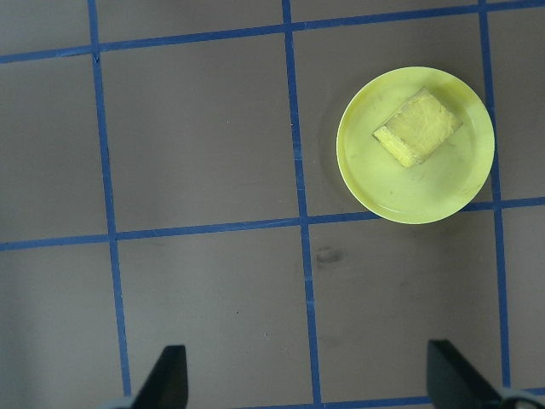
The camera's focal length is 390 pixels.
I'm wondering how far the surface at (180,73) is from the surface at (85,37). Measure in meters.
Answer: 0.129 m
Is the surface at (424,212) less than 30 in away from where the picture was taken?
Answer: yes
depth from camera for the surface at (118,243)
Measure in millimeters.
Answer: 500 mm
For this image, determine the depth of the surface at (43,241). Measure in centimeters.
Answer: 50.4 cm
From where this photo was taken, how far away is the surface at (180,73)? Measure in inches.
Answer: 19.2 in
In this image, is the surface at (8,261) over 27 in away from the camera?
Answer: no
